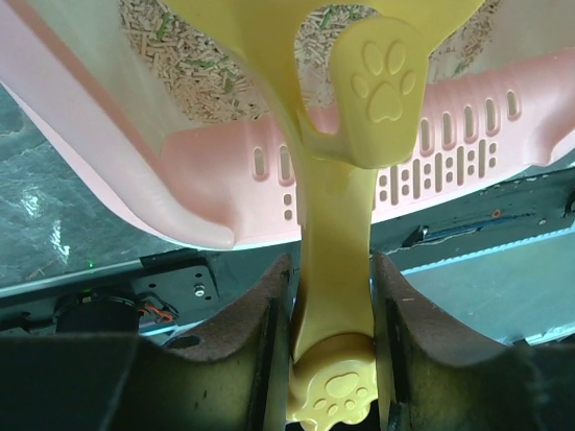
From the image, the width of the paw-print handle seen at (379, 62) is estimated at 2.0cm.
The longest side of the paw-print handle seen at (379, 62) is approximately 3.1cm.
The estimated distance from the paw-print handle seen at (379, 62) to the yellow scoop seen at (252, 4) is 2.8cm.
